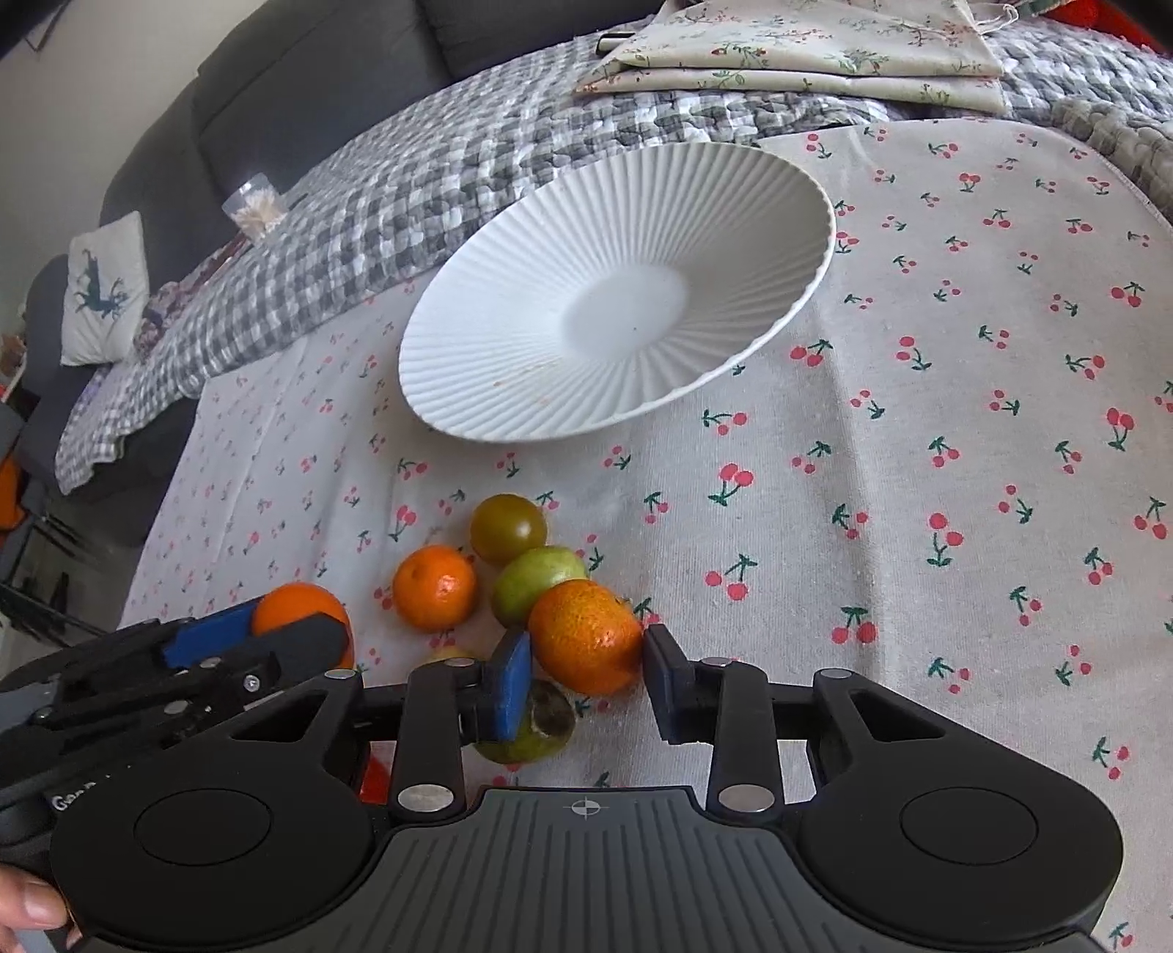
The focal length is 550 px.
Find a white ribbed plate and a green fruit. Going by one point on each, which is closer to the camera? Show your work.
White ribbed plate: pixel (653, 266), depth ≈ 26.6 cm
Green fruit: pixel (535, 570), depth ≈ 18.4 cm
Comparison: 18.4 < 26.6
Closer: green fruit
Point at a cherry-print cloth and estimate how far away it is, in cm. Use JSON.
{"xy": [926, 494], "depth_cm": 15.6}
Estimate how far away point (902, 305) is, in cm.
19.4
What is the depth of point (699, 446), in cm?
20.5
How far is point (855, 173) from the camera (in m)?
0.235
